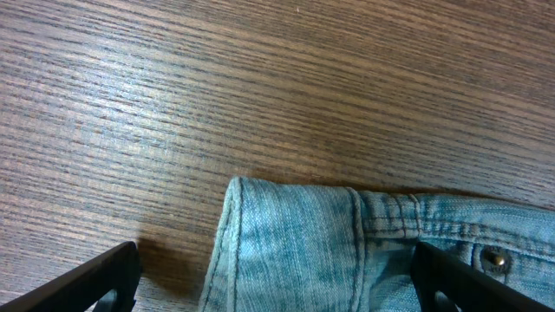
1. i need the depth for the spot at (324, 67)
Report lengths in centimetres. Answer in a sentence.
The z-distance from the camera to the spot at (324, 67) is 9.9 centimetres.
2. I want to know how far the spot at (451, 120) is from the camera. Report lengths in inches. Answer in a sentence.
Seen from the camera, the spot at (451, 120) lies at a depth of 4.0 inches.
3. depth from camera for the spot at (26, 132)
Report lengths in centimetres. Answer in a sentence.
Looking through the camera, the spot at (26, 132) is about 9.6 centimetres away.
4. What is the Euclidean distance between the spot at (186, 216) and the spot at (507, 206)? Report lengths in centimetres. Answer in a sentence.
The actual distance between the spot at (186, 216) and the spot at (507, 206) is close to 11.7 centimetres.
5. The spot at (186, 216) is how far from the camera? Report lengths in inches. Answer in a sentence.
The spot at (186, 216) appears at a camera distance of 4.0 inches.
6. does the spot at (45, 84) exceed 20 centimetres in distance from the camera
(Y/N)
N
